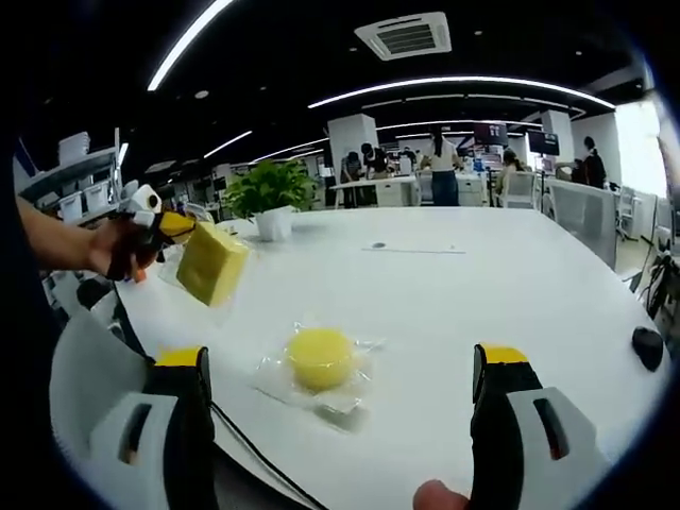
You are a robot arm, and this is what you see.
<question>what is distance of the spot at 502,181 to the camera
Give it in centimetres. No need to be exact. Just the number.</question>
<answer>215</answer>
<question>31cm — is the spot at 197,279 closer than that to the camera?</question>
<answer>yes</answer>
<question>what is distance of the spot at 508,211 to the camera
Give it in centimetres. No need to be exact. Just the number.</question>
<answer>81</answer>
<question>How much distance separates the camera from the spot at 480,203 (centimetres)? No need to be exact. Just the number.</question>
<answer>266</answer>
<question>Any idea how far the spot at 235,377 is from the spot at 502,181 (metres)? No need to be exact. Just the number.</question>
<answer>3.04</answer>
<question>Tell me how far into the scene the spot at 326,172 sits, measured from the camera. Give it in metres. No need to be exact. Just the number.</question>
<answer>5.78</answer>
